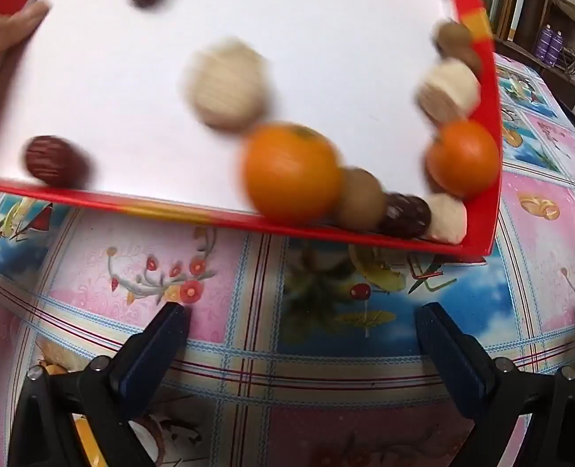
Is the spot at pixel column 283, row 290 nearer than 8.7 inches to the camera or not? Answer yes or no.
yes
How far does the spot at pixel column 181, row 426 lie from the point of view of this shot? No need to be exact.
Around 8 centimetres.
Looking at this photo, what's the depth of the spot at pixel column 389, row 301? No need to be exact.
The depth is 11 centimetres.
